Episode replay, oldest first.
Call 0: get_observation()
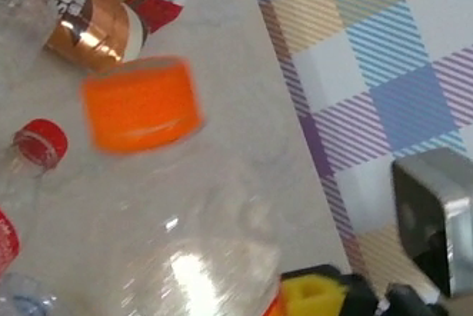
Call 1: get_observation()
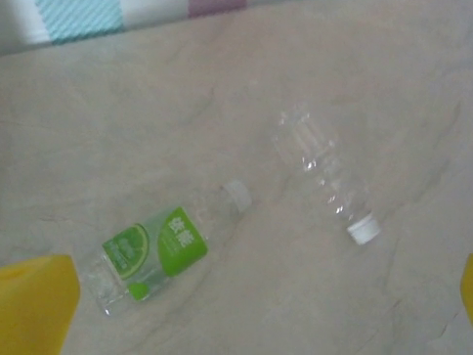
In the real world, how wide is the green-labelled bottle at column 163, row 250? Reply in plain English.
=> A gripper closing on the green-labelled bottle at column 163, row 250 needs an opening of about 2.2 inches.
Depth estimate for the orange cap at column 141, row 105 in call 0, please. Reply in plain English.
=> The distance from the camera to the orange cap at column 141, row 105 in call 0 is 5.7 inches.
